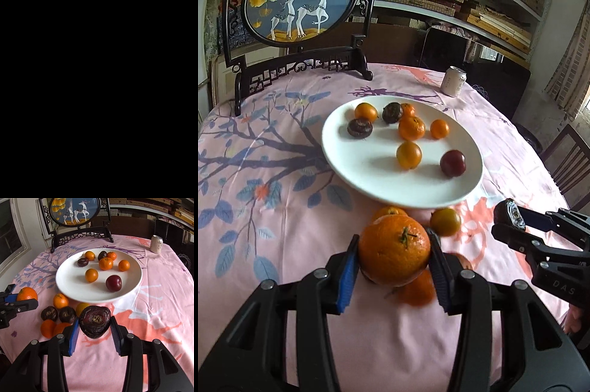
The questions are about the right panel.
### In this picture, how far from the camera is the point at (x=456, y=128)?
It's roughly 12.8 inches from the lens.

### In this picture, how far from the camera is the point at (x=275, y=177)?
It's roughly 8.6 inches from the lens.

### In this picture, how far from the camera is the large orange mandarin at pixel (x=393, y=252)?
It's roughly 3.6 inches from the lens.

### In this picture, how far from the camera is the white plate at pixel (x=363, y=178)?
It's roughly 9.3 inches from the lens.

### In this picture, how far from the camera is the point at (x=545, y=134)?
It's roughly 43.5 inches from the lens.

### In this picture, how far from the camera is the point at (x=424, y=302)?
It's roughly 5.8 inches from the lens.

